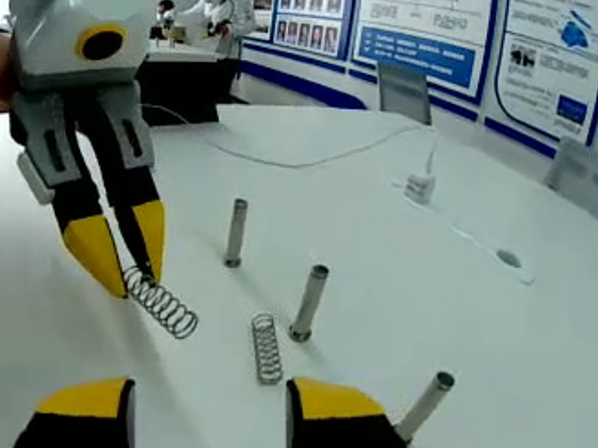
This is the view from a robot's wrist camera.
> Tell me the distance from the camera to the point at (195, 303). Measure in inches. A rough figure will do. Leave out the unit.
11
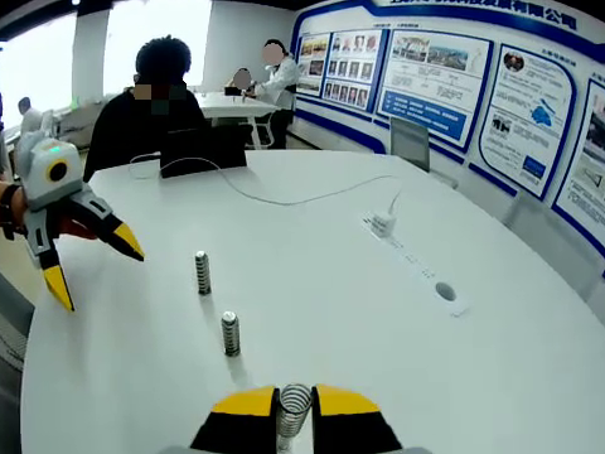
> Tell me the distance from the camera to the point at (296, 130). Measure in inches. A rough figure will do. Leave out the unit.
167
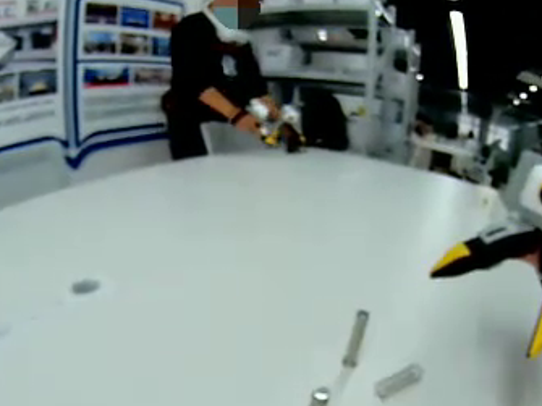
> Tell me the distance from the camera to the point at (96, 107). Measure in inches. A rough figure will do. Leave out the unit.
79
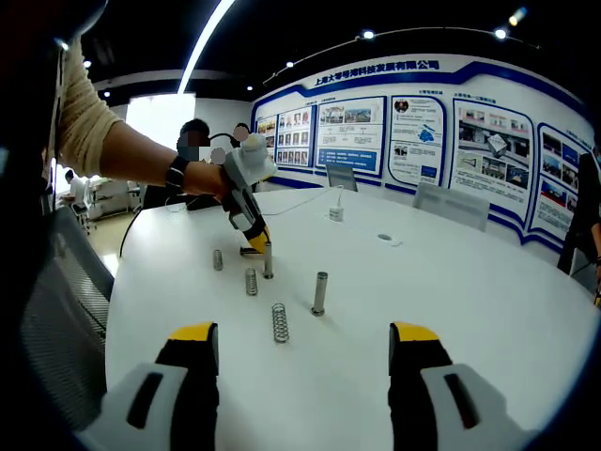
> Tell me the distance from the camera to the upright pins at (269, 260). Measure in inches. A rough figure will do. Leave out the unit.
11
